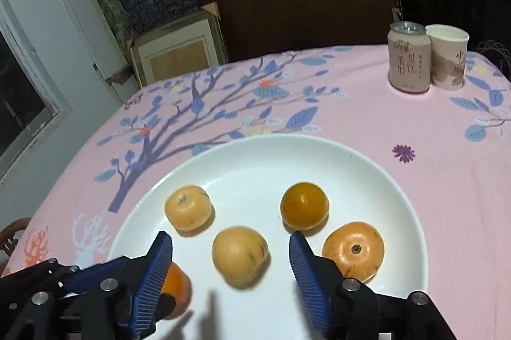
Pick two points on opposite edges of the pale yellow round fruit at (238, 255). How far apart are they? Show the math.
Physical size ~ 3.9 cm
Opposite edges: (221, 273), (260, 234)
Apparent size = sqrt((260 - 221)**2 + (273 - 234)**2) = 55 px
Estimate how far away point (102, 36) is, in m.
1.229
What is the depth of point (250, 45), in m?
1.143
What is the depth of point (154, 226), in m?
0.241
